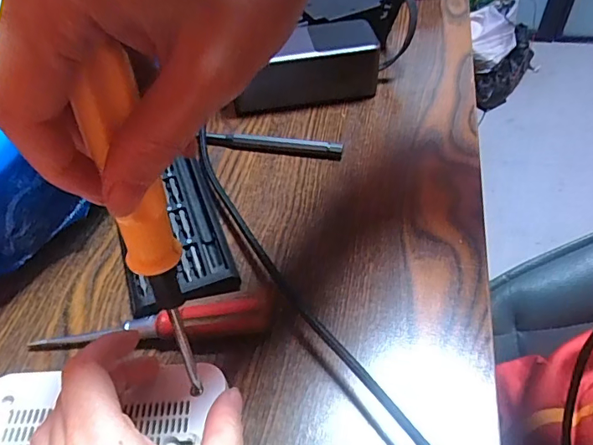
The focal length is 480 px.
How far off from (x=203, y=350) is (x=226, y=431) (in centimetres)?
8.6

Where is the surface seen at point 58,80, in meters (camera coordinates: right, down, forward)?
(-0.059, -0.035, 0.119)

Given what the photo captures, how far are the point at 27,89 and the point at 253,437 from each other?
19.6 centimetres

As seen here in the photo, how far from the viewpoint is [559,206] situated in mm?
1231

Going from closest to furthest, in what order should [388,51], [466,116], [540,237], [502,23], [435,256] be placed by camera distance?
[435,256] → [466,116] → [388,51] → [540,237] → [502,23]

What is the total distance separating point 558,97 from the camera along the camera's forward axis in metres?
1.412

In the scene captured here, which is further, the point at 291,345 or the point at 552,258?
the point at 552,258

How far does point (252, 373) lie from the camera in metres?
0.268

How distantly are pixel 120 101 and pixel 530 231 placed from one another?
1.223 m

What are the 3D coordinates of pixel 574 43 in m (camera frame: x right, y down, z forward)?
(0.856, -0.554, 1.473)

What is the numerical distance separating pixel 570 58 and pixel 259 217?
4.938ft

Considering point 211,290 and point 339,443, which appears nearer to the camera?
point 339,443

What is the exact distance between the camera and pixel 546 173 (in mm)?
1285

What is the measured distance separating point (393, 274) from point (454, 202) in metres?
0.079

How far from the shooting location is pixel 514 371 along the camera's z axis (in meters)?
0.466

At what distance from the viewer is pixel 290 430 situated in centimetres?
24.6

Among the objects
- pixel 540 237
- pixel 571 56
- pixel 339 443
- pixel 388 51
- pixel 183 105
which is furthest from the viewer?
pixel 571 56

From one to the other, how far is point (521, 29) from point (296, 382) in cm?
147.6

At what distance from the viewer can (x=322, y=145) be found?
37.8 centimetres

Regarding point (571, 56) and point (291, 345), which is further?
point (571, 56)

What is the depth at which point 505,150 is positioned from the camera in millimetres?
1323

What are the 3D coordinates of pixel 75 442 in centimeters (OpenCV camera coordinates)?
(-7.5, 7.4, 16.1)

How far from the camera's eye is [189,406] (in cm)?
22.6
